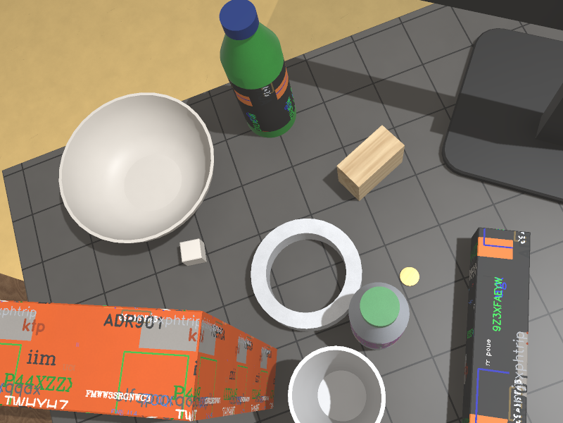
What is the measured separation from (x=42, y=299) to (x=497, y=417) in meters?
0.448

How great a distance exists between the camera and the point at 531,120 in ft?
1.891

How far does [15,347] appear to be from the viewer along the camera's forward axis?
306 mm

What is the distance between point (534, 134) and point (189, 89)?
128.5cm

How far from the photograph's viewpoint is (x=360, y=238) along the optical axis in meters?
0.575

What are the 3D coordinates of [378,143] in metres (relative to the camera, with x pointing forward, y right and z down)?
(0.557, 0.093, -0.065)

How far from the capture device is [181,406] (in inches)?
11.23

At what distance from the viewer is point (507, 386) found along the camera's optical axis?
48.1 centimetres

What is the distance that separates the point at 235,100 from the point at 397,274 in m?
0.257

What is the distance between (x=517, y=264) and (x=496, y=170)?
103mm

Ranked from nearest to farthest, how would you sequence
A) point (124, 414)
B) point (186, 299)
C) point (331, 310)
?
point (124, 414) → point (331, 310) → point (186, 299)

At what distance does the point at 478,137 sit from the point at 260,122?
21.7 cm

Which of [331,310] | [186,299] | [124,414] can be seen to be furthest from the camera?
[186,299]

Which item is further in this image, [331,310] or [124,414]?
[331,310]

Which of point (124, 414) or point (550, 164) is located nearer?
point (124, 414)

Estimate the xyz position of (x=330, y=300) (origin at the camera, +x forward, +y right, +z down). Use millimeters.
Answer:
(561, 47, 86)

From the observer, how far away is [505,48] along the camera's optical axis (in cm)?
60.3

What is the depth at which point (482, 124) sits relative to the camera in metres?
0.582

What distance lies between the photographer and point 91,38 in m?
1.815

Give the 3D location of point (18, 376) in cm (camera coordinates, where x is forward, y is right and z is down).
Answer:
(30.1, -13.6, 8.5)

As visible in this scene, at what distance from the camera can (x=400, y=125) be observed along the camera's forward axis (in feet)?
1.983

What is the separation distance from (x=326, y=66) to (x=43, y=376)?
0.450 m
